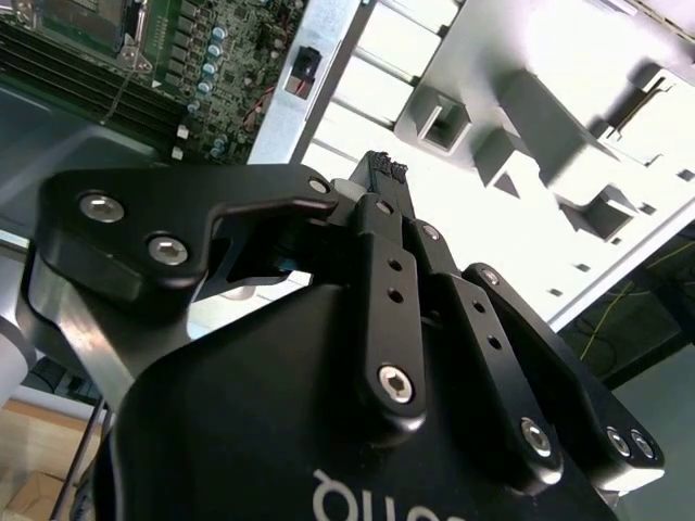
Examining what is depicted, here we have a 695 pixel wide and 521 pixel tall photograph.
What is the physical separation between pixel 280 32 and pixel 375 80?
79 mm

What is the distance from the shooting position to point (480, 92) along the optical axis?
33.1 centimetres

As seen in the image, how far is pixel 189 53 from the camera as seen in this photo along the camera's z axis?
0.309 metres

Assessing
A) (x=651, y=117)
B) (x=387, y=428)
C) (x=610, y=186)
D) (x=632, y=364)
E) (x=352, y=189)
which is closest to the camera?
(x=387, y=428)

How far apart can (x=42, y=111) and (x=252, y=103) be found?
6.42 inches

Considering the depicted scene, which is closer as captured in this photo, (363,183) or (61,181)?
(61,181)

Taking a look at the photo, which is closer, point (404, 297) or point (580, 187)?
point (404, 297)

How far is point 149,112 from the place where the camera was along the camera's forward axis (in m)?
0.338

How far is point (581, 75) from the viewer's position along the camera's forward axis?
1.044 ft

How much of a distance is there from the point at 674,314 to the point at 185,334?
1709 mm

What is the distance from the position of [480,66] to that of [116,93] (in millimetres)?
278

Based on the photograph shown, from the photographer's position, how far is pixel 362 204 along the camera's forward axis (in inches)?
4.93

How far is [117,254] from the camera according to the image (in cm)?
6.8

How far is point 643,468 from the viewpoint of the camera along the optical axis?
8.6cm

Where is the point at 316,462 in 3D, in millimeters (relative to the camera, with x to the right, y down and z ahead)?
(-4, 29, 61)

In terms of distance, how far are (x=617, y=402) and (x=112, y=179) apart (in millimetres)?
122

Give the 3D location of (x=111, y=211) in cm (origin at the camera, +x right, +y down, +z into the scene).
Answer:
(-4.1, -0.8, 7.5)

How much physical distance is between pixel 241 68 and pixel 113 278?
287 mm

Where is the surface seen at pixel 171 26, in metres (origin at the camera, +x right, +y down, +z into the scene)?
(-0.122, -0.163, 0.299)

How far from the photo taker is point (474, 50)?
313mm

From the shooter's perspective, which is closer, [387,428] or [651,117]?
[387,428]

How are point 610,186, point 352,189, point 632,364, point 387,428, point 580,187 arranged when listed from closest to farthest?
point 387,428 < point 352,189 < point 580,187 < point 610,186 < point 632,364

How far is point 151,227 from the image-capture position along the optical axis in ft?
0.250
